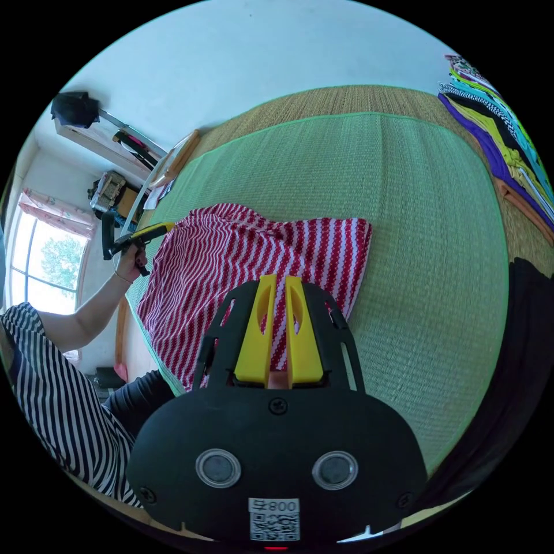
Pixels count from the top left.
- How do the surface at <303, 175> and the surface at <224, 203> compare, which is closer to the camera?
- The surface at <303, 175>.
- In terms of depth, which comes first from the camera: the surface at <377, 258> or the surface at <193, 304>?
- The surface at <377, 258>.
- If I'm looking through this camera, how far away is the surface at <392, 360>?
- Approximately 152 mm.
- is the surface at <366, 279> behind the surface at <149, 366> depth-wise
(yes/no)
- No.
